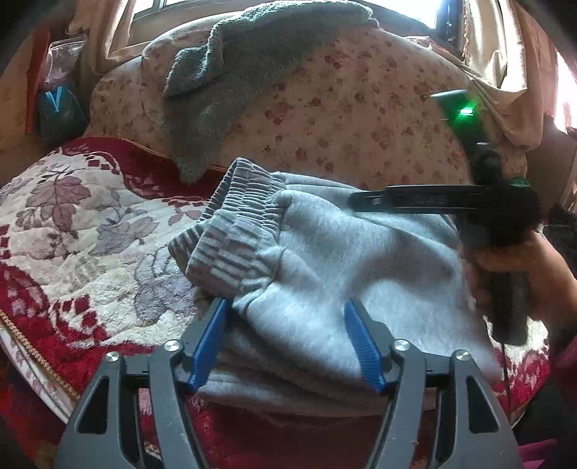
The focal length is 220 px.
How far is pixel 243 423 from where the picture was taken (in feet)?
0.42

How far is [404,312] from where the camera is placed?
0.408 ft

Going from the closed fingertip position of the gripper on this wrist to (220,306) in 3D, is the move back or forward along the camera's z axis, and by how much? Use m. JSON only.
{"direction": "back", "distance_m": 0.028}

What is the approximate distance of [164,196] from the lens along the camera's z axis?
41.9cm

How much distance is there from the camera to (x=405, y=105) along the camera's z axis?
43.7cm

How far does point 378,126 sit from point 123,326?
1.974 ft

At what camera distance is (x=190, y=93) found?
407 millimetres

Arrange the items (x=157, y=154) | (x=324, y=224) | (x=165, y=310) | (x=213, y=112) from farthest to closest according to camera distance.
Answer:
(x=157, y=154) → (x=213, y=112) → (x=165, y=310) → (x=324, y=224)

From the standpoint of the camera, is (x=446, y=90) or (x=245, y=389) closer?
(x=245, y=389)

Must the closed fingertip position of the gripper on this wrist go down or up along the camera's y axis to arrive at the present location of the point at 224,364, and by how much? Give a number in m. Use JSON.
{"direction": "down", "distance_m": 0.039}

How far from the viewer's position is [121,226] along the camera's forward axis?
1.026 ft

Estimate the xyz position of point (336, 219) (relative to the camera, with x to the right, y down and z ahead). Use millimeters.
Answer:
(35, -17, 155)

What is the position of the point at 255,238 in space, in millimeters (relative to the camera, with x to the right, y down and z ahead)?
(-18, -3, 132)

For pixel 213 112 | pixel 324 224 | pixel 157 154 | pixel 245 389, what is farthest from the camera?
pixel 157 154

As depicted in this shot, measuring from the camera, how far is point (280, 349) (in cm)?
9.9

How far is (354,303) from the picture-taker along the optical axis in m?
0.10

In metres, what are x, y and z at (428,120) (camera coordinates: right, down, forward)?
(0.389, -0.336, 0.449)

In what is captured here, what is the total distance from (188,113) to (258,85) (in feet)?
0.56

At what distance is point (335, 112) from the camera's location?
1.460ft

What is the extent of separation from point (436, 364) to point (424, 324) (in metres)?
0.07

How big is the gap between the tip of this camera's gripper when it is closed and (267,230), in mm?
47

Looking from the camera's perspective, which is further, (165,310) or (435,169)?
(435,169)

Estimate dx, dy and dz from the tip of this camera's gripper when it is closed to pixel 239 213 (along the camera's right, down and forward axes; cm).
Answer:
(-3.3, -5.5, 2.0)

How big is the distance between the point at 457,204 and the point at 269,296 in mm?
128

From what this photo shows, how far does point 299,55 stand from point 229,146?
289 millimetres

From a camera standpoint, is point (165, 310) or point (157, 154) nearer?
point (165, 310)

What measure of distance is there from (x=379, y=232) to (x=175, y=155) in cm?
47.1
